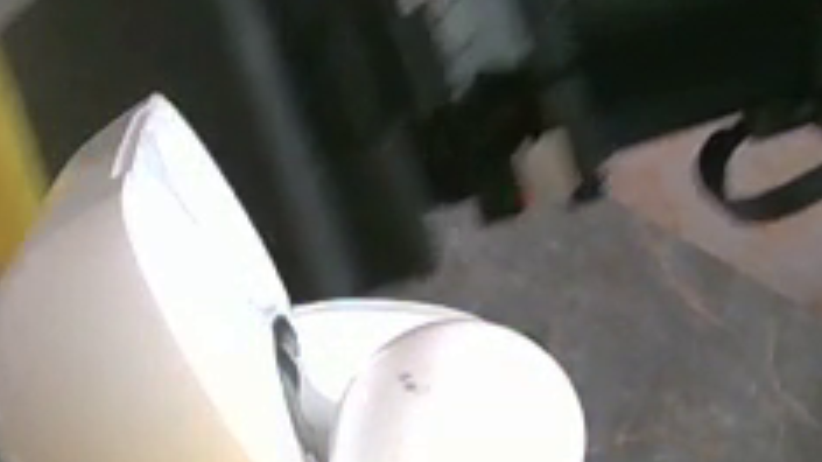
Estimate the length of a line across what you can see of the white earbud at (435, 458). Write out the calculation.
Actual size ~ 1.6 cm
Endpoints: (327, 458), (582, 458)
Size in pixels = 582 - 327 = 255 px
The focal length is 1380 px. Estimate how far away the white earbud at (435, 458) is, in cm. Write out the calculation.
Depth = focal length * actual size / size in pixels = 1380 * 1.6 / 255 = 8.7 cm
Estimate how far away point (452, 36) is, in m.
0.190
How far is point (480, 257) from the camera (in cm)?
65.6
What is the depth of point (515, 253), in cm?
66.9
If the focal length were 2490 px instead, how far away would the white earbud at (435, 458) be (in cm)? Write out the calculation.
Depth = focal length * actual size / size in pixels = 2490 * 1.6 / 255 = 15.6 cm
